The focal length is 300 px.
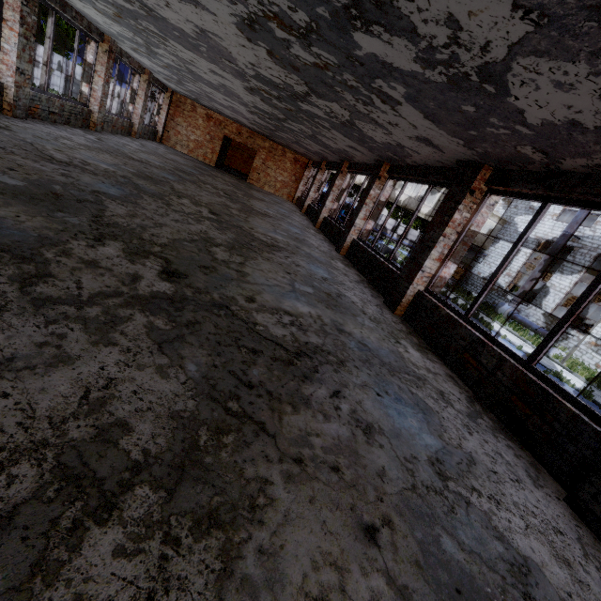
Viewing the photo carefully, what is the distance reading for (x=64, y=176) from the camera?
525 centimetres

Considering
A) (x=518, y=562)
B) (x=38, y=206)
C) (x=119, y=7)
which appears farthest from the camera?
(x=119, y=7)

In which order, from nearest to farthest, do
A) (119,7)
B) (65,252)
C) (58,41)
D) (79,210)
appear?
(65,252), (79,210), (119,7), (58,41)

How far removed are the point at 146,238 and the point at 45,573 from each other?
155 inches

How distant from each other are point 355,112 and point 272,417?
6036 mm

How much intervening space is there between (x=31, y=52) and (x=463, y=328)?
1184 cm

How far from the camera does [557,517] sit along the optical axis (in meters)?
2.65

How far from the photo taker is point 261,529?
60.7 inches

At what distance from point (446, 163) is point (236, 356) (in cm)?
633

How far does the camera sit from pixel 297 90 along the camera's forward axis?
6363 millimetres

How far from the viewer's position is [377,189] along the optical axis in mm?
9695

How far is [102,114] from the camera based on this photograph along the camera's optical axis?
11797mm

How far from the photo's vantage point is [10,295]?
2.24m

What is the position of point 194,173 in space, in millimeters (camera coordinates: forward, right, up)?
(13359, -4697, 5657)

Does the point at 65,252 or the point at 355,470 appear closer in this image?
the point at 355,470

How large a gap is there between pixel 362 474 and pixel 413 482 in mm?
463

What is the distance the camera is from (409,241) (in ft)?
174

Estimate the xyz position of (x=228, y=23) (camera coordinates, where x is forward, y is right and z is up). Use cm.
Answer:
(458, -109, 423)

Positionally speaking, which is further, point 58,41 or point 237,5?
point 58,41

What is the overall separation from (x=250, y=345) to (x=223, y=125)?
21.7 metres

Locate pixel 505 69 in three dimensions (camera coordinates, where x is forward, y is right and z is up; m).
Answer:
(2.70, 1.84, 2.08)

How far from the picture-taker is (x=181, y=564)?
4.21 feet

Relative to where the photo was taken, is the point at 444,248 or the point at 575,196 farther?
the point at 444,248
